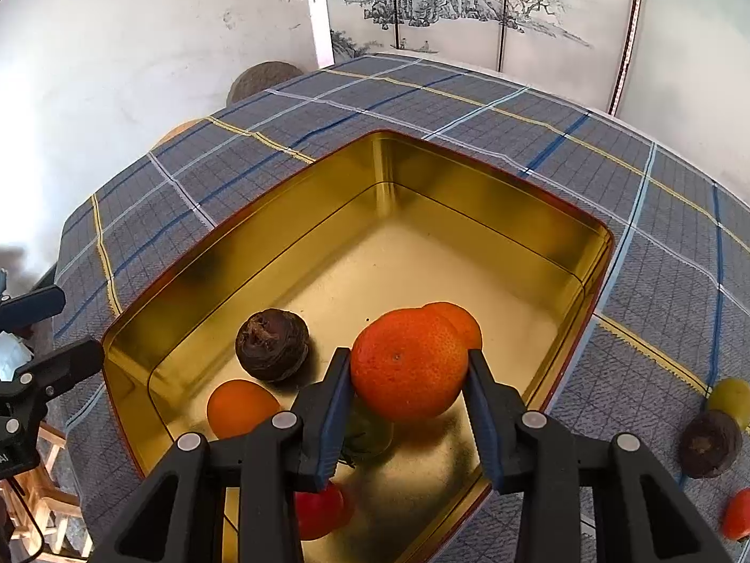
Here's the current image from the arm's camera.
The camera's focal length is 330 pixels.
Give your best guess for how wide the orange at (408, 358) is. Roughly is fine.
4 cm.
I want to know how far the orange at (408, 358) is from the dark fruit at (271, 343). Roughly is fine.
8 cm.
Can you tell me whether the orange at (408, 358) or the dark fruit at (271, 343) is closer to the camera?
The orange.
